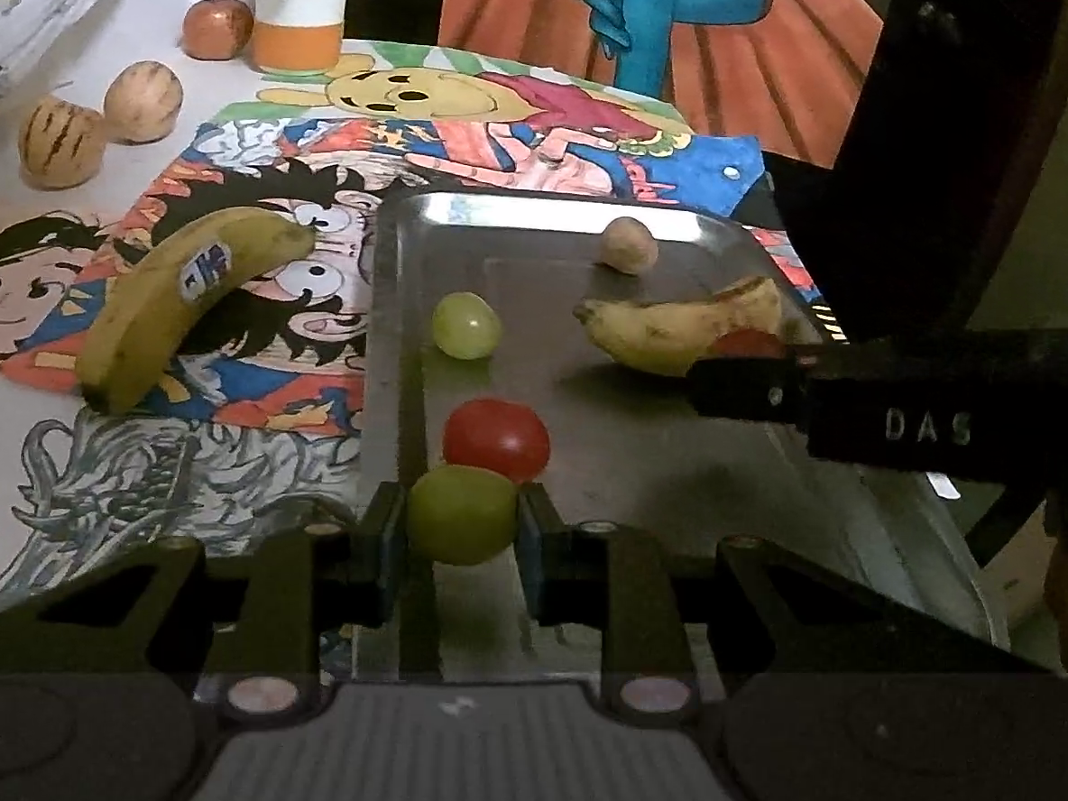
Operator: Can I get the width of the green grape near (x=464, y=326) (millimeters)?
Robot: 26 millimeters
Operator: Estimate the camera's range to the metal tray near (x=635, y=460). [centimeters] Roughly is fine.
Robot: 22 centimeters
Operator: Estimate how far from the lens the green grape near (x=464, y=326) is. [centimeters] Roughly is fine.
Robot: 25 centimeters
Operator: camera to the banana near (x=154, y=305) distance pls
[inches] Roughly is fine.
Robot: 8 inches
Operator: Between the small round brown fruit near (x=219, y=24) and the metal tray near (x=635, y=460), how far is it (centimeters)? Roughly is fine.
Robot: 51 centimeters
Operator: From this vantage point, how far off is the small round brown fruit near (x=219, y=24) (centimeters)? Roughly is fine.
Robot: 52 centimeters
